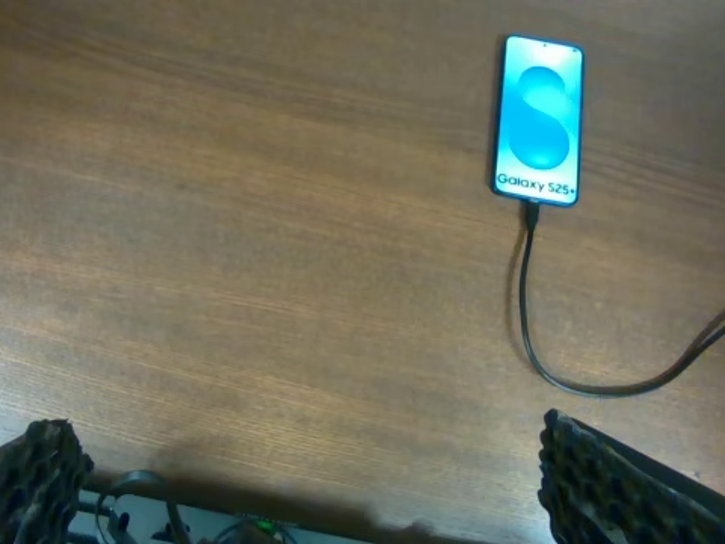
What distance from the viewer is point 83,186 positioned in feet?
1.21

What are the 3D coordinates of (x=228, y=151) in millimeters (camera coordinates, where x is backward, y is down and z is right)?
(-396, -99, -110)

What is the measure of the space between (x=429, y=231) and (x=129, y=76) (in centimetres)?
28.4

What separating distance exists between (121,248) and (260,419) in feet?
0.55

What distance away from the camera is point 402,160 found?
42.2 cm

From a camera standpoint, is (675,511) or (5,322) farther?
(5,322)

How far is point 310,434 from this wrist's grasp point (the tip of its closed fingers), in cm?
28.2

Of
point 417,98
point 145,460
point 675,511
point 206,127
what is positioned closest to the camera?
point 675,511

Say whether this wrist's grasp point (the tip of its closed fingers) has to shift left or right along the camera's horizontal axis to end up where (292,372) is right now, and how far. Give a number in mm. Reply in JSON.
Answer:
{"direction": "left", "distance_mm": 44}

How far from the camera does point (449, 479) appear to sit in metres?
0.37

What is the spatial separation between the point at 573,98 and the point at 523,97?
4.7 cm

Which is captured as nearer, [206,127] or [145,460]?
[145,460]

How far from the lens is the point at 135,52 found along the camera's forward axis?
1.310ft

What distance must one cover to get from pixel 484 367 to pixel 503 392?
2.4cm

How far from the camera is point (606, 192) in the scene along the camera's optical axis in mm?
451

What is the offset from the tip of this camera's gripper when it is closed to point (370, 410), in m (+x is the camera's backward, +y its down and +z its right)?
(-0.279, 0.071, 0.016)

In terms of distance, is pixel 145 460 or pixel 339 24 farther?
pixel 339 24

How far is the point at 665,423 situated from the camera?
1.360 feet

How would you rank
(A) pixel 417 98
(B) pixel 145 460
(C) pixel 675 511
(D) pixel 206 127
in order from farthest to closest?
(A) pixel 417 98 > (D) pixel 206 127 > (B) pixel 145 460 > (C) pixel 675 511

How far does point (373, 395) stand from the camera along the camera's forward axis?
0.38 metres

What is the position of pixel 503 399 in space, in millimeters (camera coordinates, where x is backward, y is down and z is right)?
(-394, 100, 110)

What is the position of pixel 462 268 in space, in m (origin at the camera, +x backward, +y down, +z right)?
(-0.411, -0.003, 0.081)

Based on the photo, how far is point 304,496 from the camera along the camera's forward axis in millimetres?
352

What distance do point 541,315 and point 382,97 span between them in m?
0.23

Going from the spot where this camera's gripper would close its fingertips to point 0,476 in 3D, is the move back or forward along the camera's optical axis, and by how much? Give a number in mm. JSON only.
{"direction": "back", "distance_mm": 27}

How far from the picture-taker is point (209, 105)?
402mm

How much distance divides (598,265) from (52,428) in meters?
0.44
